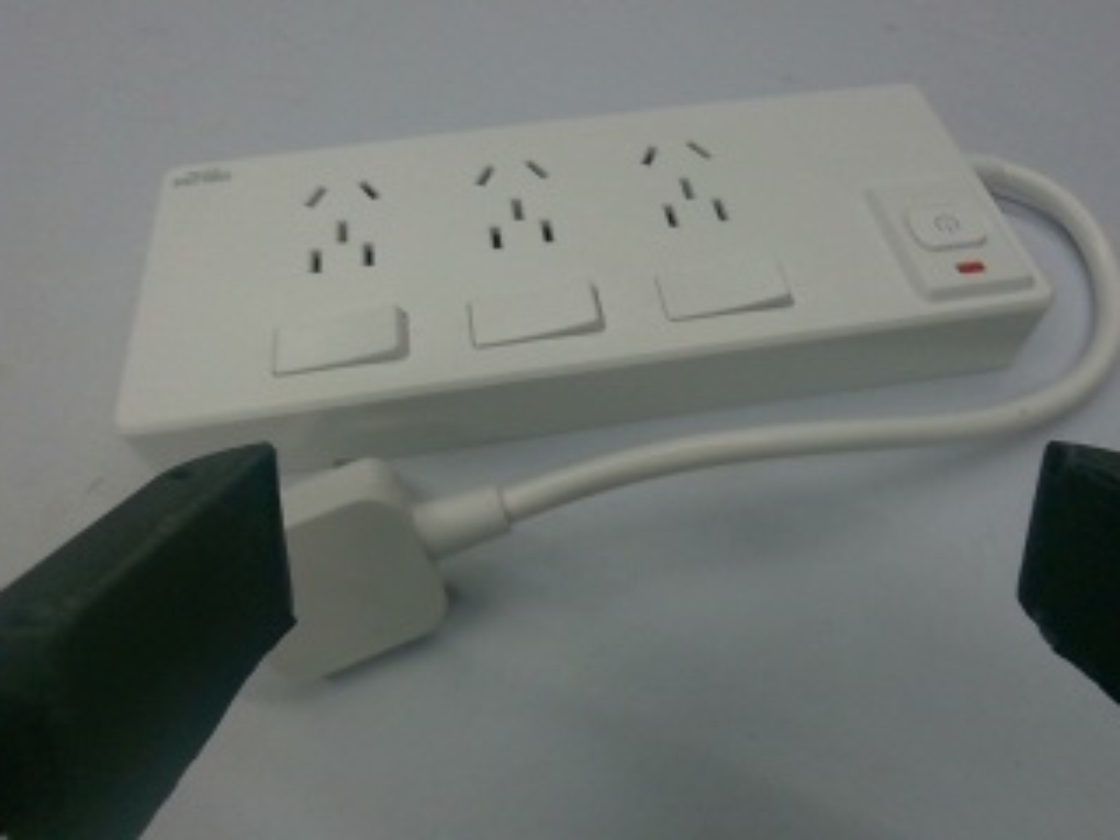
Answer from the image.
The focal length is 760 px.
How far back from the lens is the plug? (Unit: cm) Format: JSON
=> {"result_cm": 13.9}
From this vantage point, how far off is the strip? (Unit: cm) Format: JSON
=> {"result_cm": 18.4}
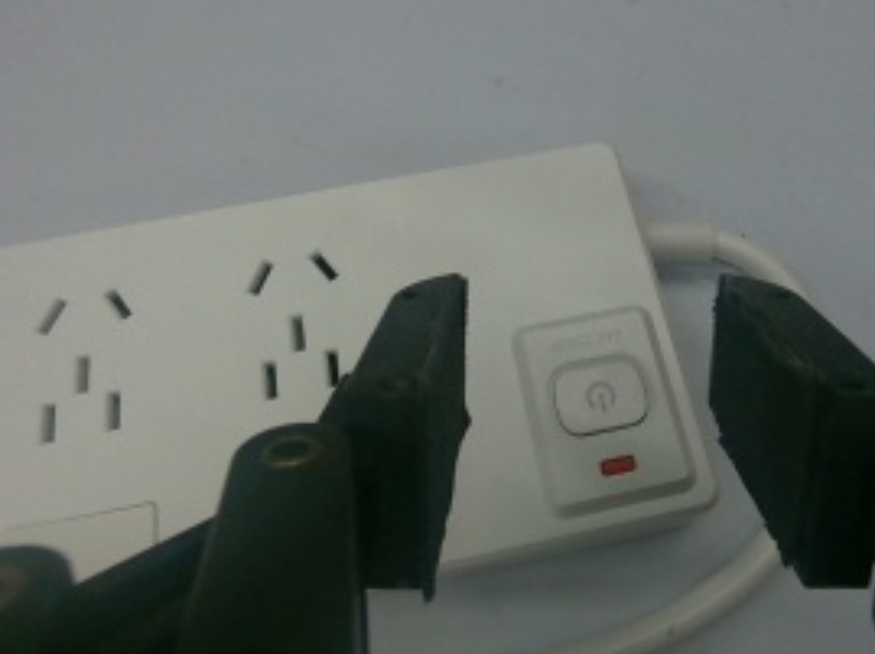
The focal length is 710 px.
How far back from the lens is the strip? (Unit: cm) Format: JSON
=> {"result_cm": 14.7}
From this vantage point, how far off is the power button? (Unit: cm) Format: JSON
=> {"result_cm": 14.1}
